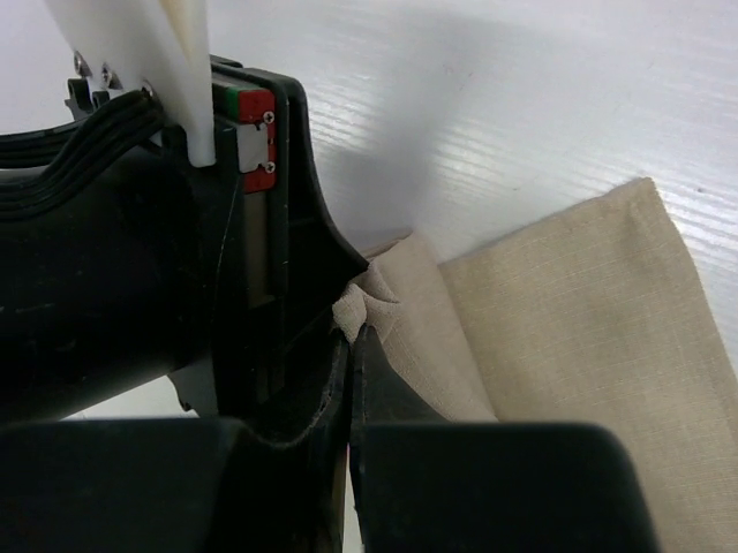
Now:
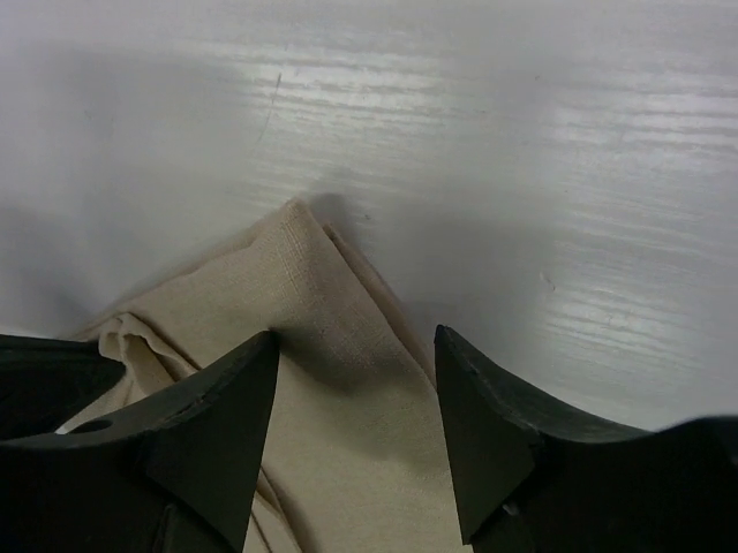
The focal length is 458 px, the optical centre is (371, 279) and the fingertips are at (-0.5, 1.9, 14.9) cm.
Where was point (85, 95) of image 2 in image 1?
[451, 52]
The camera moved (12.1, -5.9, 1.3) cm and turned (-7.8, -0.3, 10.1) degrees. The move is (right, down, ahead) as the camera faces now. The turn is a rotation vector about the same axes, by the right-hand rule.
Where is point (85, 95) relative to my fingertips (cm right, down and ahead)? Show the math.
In image 1: (451, 52)
Lens distortion: small
Without the rotation = (451, 52) rotated by (7.8, 0.3, -10.1) degrees = (410, -44)
Parallax in x = 410 - 85 = 325 px
Pixels from centre = 410 - 371 = 39 px
Depth = (focal length * move right - pixels from centre * move ahead) / parallax = (458 * 12.1 - 39 * 1.3) / 325 = (5541.8 - 50.7) / 325 = 5491.1 / 325 = 16.9 cm
Right of the camera ~ -10.7 cm
Down from the camera ~ -6.9 cm
Offset = (right, down, depth) - fingertips = (-10.7, -6.9, 16.9) - (-0.5, 1.9, 14.9) = (-10.2, -8.8, 2.0) cm
Between the fingers? no
